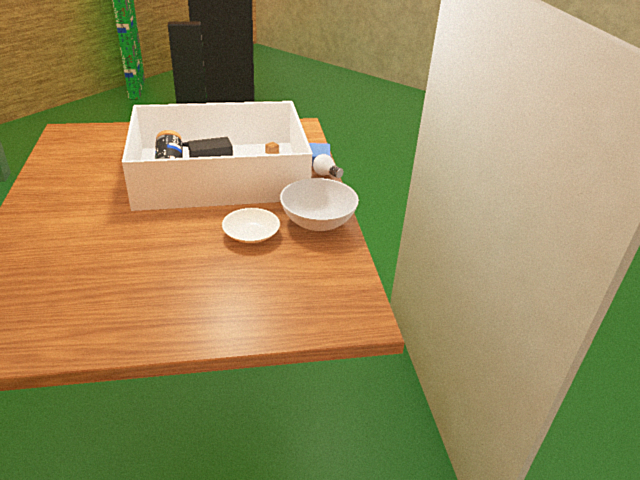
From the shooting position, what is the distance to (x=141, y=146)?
140.4cm

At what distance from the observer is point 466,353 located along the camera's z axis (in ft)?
4.844

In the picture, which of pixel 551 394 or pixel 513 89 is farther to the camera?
pixel 513 89

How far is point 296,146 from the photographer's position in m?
1.377

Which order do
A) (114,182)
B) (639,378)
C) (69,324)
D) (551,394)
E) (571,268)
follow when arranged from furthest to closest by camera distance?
1. (639,378)
2. (114,182)
3. (551,394)
4. (571,268)
5. (69,324)

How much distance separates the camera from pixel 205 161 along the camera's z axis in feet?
3.789

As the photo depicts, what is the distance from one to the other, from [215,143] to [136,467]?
981mm

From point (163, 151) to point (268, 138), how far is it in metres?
0.316

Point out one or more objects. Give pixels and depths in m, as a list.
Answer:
- bulb (326,166): 1.324 m

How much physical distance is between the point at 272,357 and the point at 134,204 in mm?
520

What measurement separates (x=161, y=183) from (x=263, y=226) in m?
0.239

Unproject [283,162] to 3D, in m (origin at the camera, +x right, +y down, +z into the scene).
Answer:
(-0.080, -0.171, 1.192)

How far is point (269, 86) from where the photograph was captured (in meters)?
4.073

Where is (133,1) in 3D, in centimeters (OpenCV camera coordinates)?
(-128.1, -163.8, 371.9)

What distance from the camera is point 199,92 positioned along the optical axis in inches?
97.97

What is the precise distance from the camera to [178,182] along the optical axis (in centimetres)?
117.2

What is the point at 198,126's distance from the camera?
1415 mm

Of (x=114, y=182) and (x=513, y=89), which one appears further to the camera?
(x=114, y=182)
